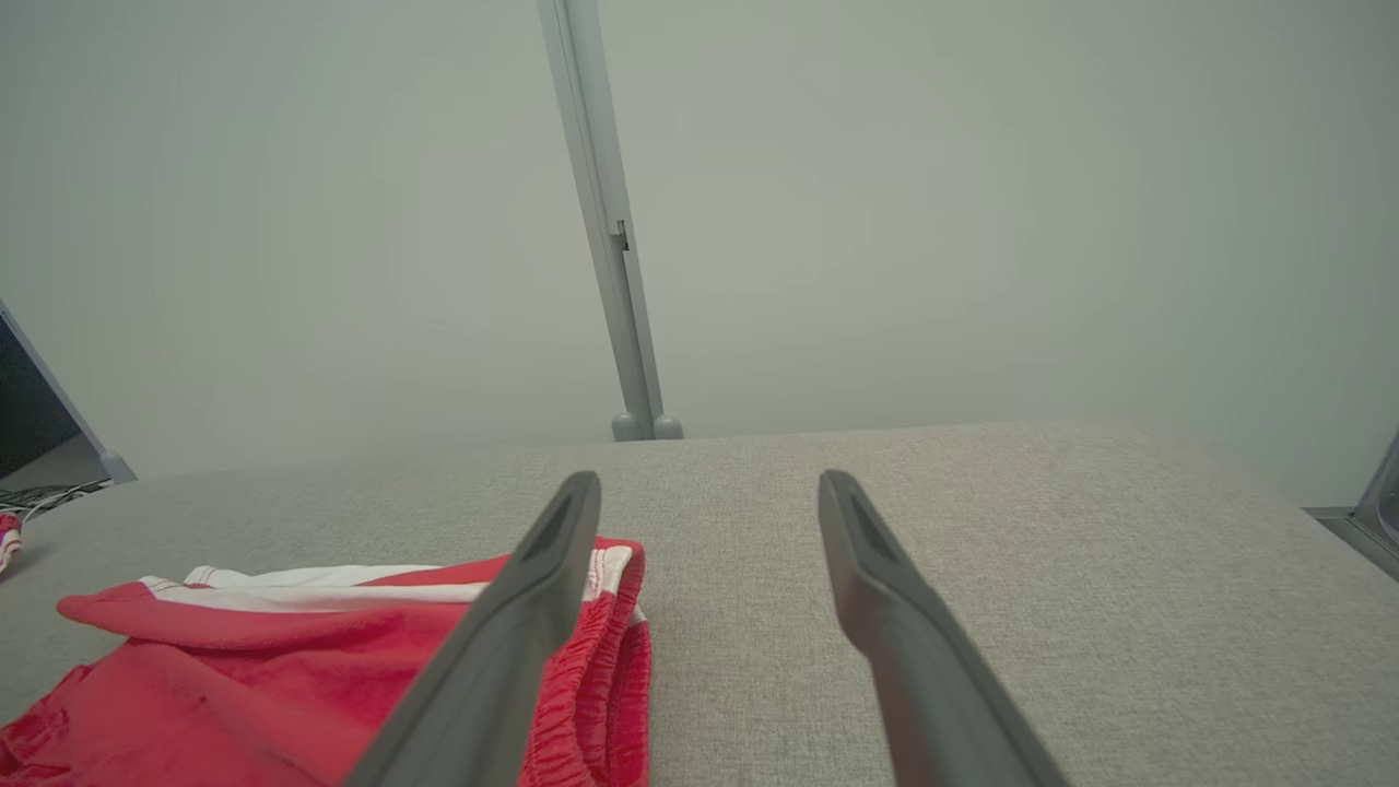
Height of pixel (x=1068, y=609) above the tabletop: 0.0 cm
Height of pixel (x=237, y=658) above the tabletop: 1.6 cm
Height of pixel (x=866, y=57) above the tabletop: 28.5 cm
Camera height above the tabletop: 20.5 cm
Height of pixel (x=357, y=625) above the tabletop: 3.3 cm
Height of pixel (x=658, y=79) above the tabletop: 28.5 cm
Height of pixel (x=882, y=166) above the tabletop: 18.3 cm
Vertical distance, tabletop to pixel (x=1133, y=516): 0.0 cm
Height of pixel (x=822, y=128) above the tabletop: 22.4 cm
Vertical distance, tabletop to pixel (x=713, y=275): 7.6 cm
